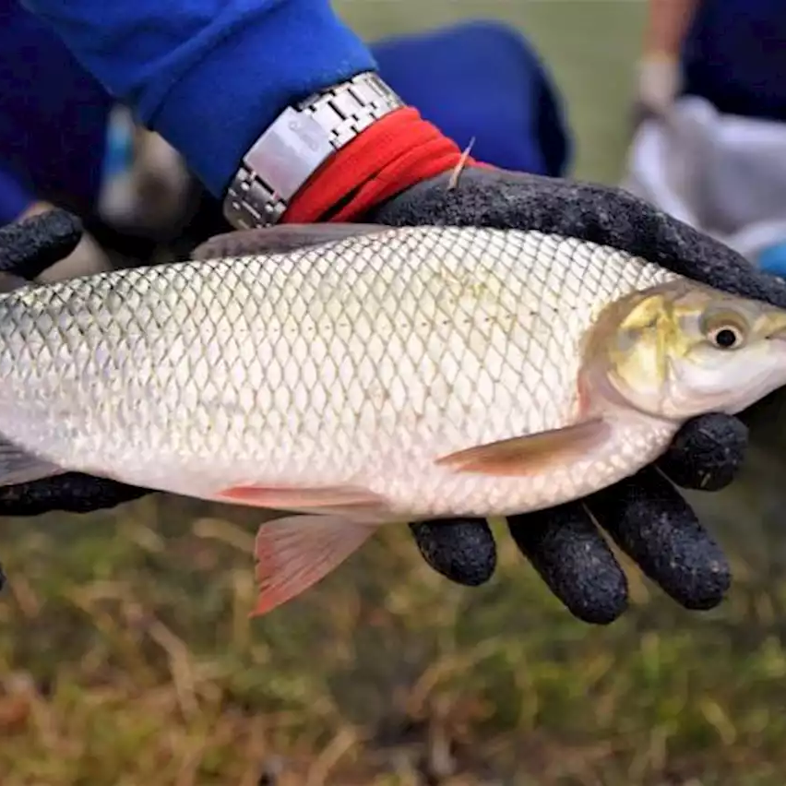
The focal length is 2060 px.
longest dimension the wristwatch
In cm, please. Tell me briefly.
It's 8 centimetres long.
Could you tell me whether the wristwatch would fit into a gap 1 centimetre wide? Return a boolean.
false
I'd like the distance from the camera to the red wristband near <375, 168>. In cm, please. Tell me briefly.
75 centimetres from the camera.
